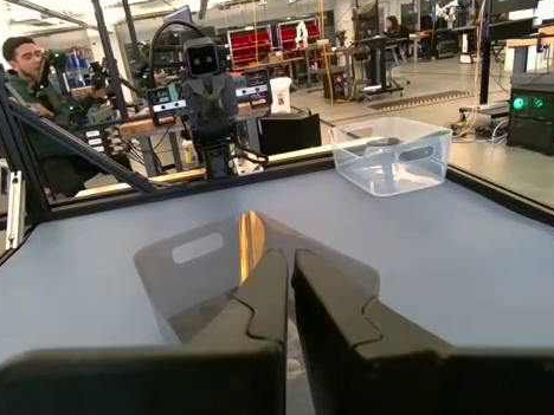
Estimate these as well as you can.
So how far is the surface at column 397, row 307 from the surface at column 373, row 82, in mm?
It's about 4627mm.

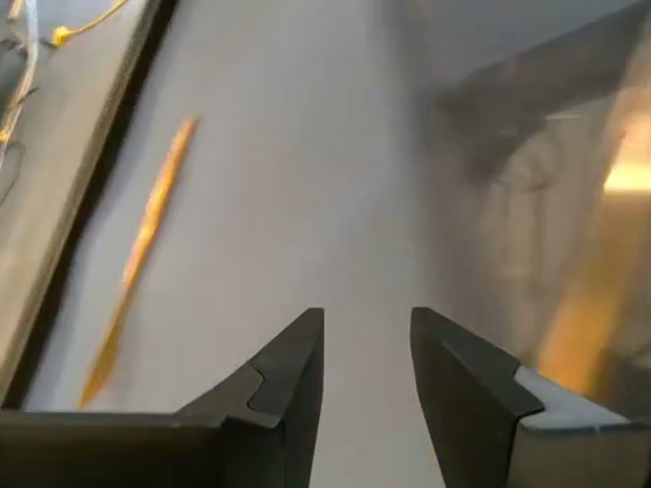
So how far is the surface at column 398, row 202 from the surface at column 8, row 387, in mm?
It's about 322mm.

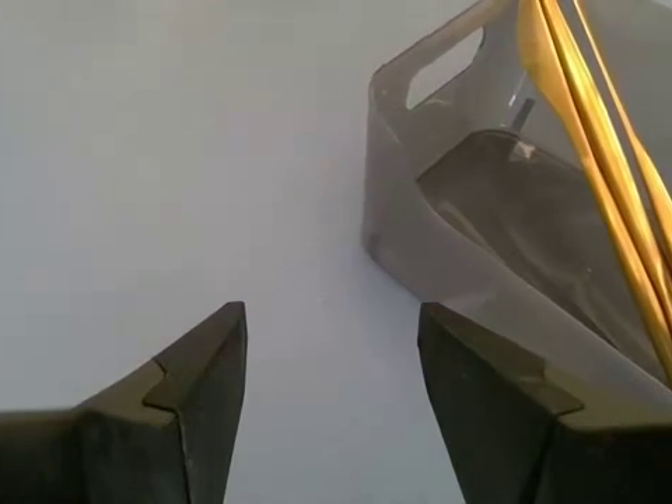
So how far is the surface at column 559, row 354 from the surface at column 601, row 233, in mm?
It's about 97mm.

